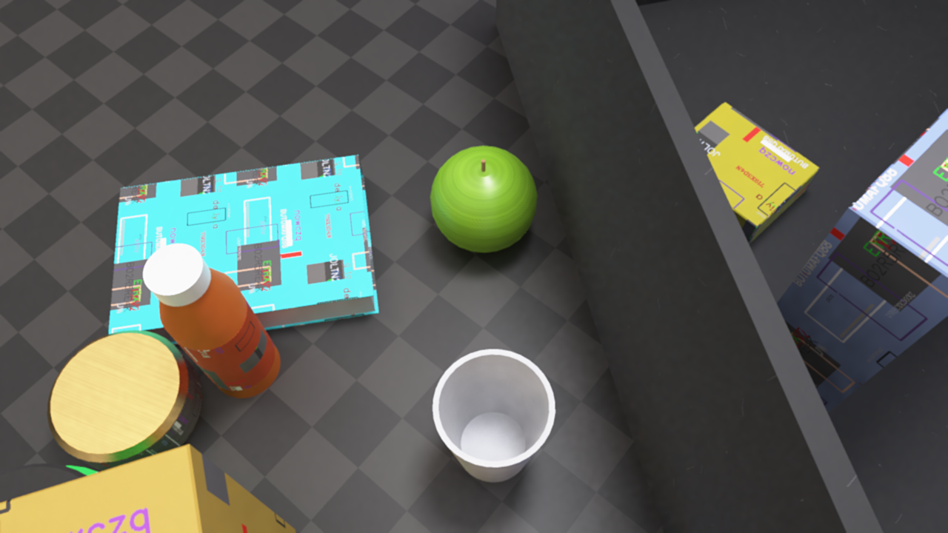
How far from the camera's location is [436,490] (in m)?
0.46

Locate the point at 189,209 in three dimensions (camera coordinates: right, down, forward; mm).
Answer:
(-201, -40, 532)

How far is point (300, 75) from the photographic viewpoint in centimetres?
62.9

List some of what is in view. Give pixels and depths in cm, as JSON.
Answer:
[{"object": "bottle", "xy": [212, 321], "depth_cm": 40.7}, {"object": "can", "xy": [124, 400], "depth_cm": 45.7}]

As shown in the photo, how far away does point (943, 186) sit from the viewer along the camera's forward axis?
30.3 cm

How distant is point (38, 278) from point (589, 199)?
0.39m

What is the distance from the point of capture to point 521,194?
49.7 cm

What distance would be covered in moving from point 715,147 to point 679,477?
10.12 inches

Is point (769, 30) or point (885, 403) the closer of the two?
point (885, 403)

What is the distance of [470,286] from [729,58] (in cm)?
30.0

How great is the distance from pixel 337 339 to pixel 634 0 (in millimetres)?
289

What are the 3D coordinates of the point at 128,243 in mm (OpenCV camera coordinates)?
(-238, -16, 519)

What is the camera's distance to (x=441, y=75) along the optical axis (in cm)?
62.6

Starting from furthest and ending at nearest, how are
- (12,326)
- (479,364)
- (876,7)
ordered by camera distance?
(876,7)
(12,326)
(479,364)

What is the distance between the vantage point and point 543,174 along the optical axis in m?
0.57

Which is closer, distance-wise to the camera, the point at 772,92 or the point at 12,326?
the point at 12,326

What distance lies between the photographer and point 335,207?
0.53m

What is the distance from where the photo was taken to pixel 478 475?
443 millimetres
